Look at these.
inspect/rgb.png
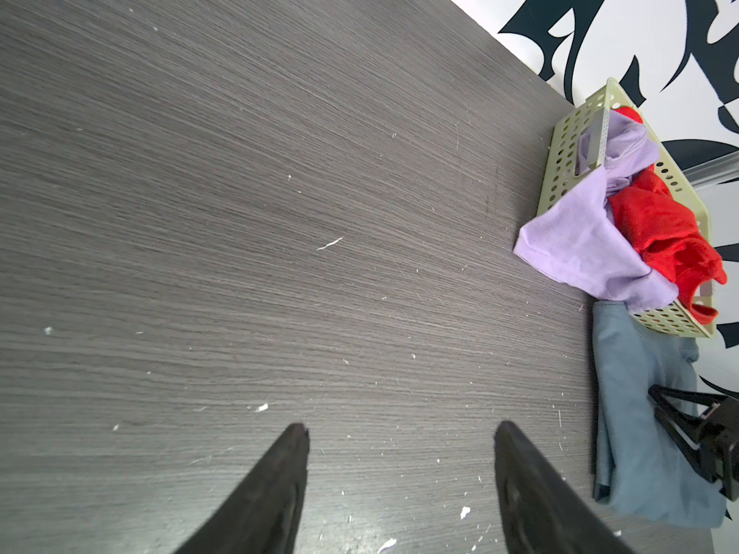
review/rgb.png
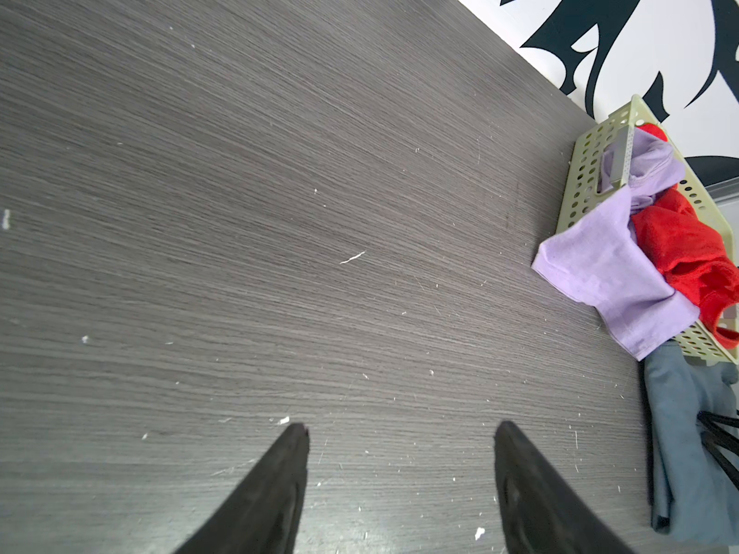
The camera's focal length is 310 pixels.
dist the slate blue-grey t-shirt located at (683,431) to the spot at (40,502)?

It's about 62.2 cm.

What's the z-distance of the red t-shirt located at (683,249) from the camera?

Approximately 27.9 cm.

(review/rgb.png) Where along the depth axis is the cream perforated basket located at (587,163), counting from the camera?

37.4 cm, roughly.

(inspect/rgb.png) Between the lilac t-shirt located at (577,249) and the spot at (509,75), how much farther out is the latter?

About 7.6 cm further away.

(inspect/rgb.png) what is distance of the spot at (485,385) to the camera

Somewhere near 29.7 cm.

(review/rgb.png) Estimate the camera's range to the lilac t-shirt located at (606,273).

32.1 cm.

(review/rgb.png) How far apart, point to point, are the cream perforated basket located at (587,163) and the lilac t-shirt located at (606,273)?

It's about 14.7 cm.

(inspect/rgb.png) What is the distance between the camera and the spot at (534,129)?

Somewhere near 40.8 cm.

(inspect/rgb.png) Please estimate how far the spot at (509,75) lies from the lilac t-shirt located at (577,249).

Straight line: 24.7 cm.

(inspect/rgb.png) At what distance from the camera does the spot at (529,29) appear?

Roughly 41.7 cm.

